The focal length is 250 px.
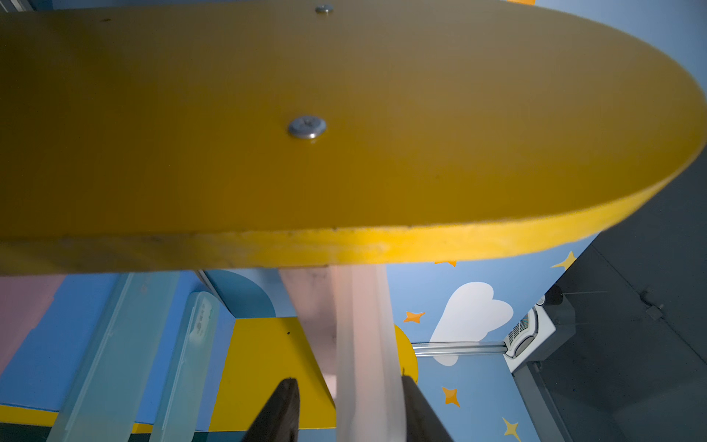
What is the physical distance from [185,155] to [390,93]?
0.061 m

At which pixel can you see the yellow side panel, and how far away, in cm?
[345, 115], 7.1 cm

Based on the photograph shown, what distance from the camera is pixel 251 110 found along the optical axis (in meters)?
0.073

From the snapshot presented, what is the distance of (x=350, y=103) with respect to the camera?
74 mm

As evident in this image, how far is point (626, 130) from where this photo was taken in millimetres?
63

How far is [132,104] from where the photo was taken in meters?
0.077

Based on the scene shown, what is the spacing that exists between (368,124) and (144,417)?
435 mm

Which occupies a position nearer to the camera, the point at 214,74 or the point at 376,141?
the point at 376,141

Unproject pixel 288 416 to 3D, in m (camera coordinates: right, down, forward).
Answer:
(-0.019, 0.052, 0.078)

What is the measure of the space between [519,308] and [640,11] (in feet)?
2.026

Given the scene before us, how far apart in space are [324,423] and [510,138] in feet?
1.683

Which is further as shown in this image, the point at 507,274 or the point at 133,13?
the point at 507,274

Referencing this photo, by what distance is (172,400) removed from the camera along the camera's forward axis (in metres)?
0.340

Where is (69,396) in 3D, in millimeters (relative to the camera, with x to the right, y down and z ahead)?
(-261, 135, 228)

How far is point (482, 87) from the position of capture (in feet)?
0.257

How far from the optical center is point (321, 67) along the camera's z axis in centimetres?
9.0

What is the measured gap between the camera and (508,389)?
781mm
